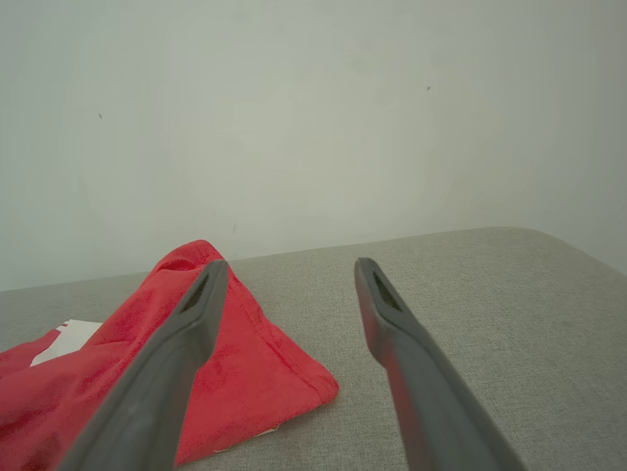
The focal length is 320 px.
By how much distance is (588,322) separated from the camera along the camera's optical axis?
27.0cm

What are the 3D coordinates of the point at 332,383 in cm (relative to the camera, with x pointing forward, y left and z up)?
(22.9, -1.4, -10.9)

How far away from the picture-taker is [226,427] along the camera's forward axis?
0.201 metres

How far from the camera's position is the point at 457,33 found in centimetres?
53.9

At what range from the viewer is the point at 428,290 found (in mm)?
339

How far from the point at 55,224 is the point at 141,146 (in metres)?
0.258

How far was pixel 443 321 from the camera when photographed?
292 mm

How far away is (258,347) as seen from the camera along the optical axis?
0.882ft

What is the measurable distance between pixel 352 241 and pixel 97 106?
0.528 m

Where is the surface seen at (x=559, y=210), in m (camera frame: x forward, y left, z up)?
(0.629, -0.474, 0.048)

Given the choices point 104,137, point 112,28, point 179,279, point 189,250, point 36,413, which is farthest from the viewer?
point 104,137

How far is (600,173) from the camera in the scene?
60.6cm

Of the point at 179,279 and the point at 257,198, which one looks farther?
the point at 257,198

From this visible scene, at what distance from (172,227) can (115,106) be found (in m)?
0.232

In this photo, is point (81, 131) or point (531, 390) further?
point (81, 131)

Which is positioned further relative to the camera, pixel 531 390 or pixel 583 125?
pixel 583 125

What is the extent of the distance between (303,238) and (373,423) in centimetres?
46.0

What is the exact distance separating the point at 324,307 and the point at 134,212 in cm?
48.7

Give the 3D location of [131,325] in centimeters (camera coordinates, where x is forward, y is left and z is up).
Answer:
(24.8, 14.7, -7.3)

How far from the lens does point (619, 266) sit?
664 millimetres

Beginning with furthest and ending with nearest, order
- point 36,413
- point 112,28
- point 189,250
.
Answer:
point 112,28 → point 189,250 → point 36,413

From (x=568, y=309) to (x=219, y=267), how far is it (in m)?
0.328

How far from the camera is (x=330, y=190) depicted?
24.29 inches
